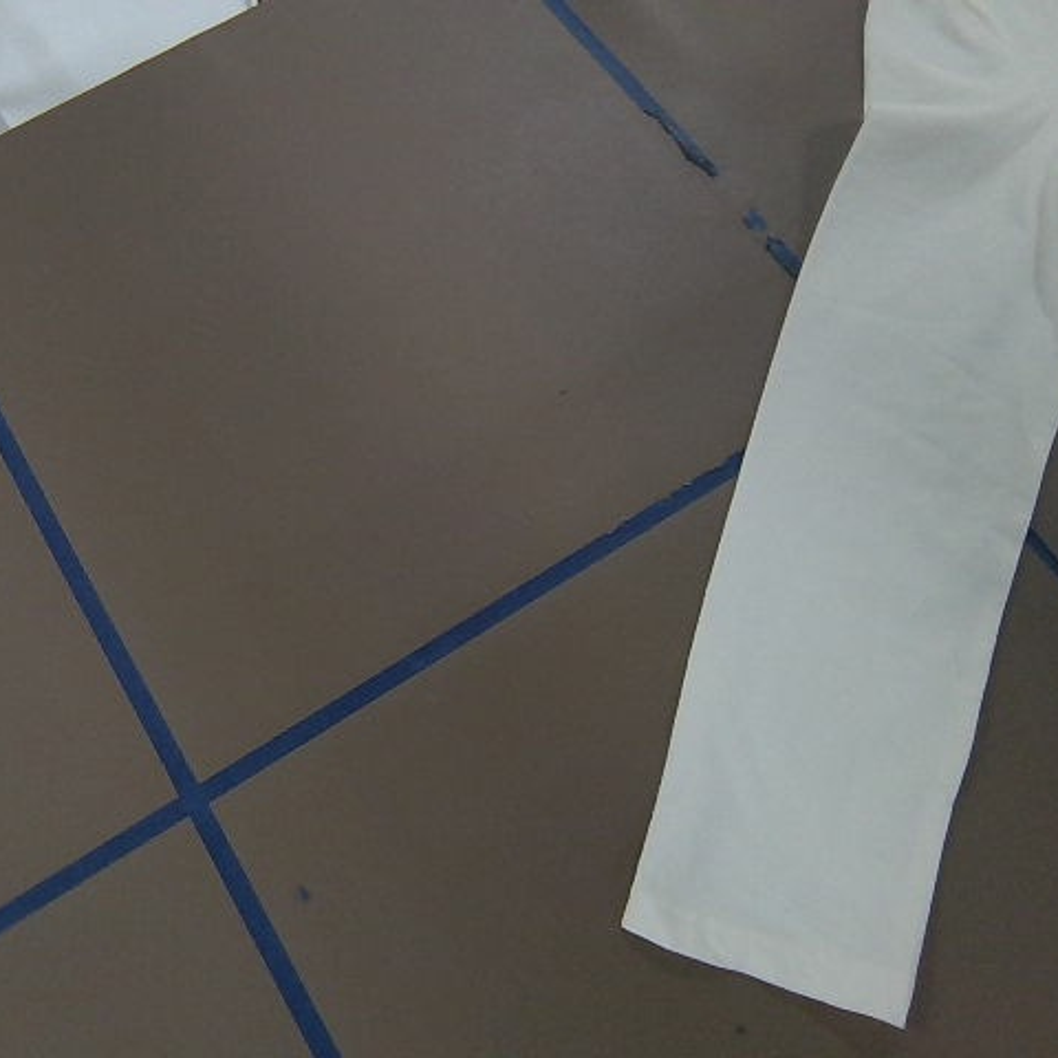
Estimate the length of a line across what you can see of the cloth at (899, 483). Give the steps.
True size ≈ 13.5 cm
Endpoints: (750, 442), (1028, 520)
Size in pixels = √((1028 - 750)² + (520 - 442)²) = 289 px
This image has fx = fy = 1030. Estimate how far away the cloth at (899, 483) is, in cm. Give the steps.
Depth = focal length · true size / size in pixels = 1030 · 13.5 / 289 = 48.1 cm
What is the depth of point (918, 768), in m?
0.455
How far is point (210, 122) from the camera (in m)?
0.600
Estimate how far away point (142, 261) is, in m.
0.570
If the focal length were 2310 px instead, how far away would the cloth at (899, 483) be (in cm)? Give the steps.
Depth = focal length · true size / size in pixels = 2310 · 13.5 / 289 = 107.9 cm
